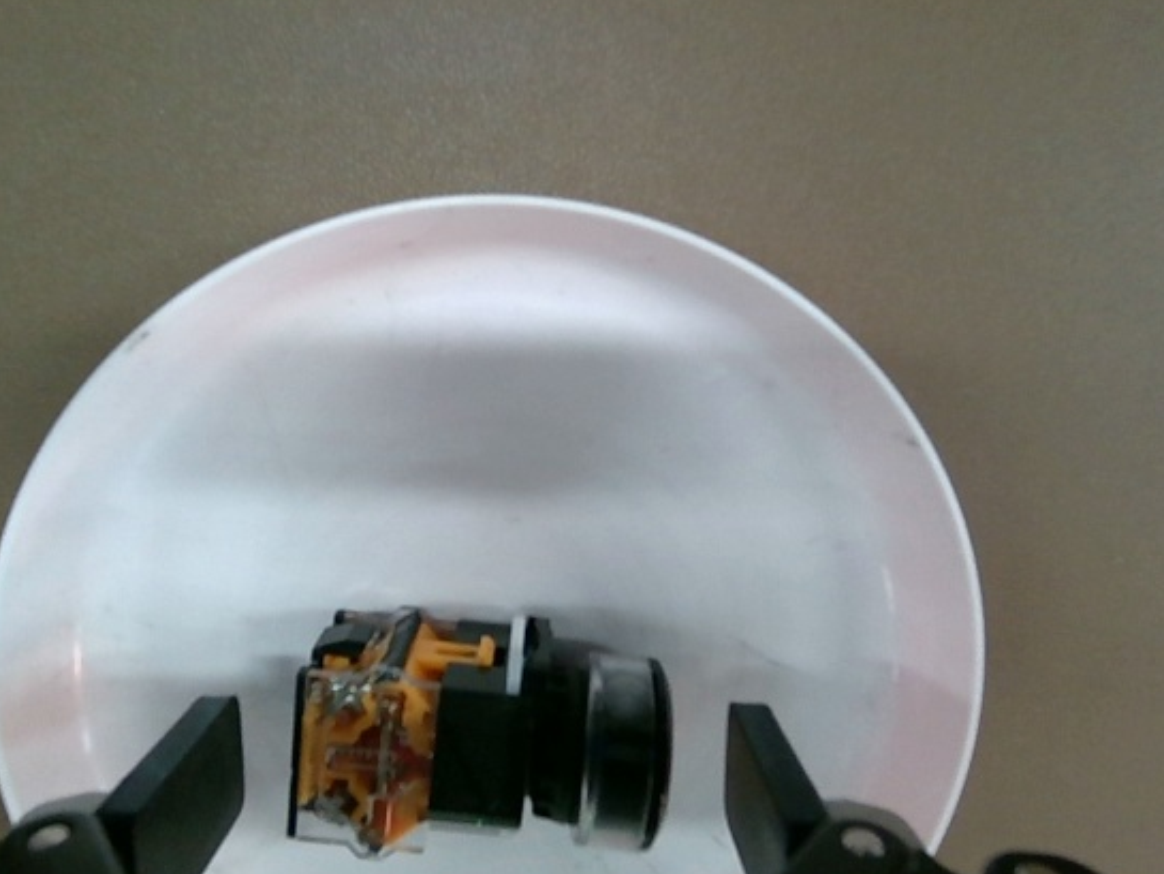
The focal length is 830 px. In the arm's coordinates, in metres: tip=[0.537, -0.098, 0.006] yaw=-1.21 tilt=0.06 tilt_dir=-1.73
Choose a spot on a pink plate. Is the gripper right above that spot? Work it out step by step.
Pink plate: at (498, 355)
Where the gripper would land: (490, 723)
Offset right in the picture ~ 0.002 m
Offset up in the picture ~ 0.072 m
Picture right, in the arm's axes = (cos(yaw), sin(yaw)) = (cos(-1.21), sin(-1.21)) = (0.353, -0.936)
Picture up, in the arm's axes = (-sin(yaw), cos(yaw)) = (0.936, 0.353)
Move = offset right * picture right + offset up * picture up = 0.002 * (0.353, -0.936) + 0.072 * (0.936, 0.353) = (0.068, 0.024) m
New position = tip + move = (0.537, -0.098) + (0.068, 0.024) = (0.605, -0.074) m
Distance to move = sqrt(0.068**2 + 0.024**2) = 0.072 m
Lined up (within 0.02 m)? 0.072 >= 0.02, so no
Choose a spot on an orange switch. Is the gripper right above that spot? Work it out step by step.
Orange switch: at (477, 729)
Where the gripper would land: (490, 723)
Offset right in the picture ~ -0.003 m
Offset up in the picture ~ 0.007 m
Picture right, in the arm's axes = (cos(yaw), sin(yaw)) = (cos(-1.21), sin(-1.21)) = (0.353, -0.936)
Picture up, in the arm's axes = (-sin(yaw), cos(yaw)) = (0.936, 0.353)
Move = offset right * picture right + offset up * picture up = -0.003 * (0.353, -0.936) + 0.007 * (0.936, 0.353) = (0.005, 0.005) m
New position = tip + move = (0.537, -0.098) + (0.005, 0.005) = (0.542, -0.093) m
Distance to move = sqrt(0.005**2 + 0.005**2) = 0.007 m
Lined up (within 0.02 m)? 0.007 < 0.02, so yes
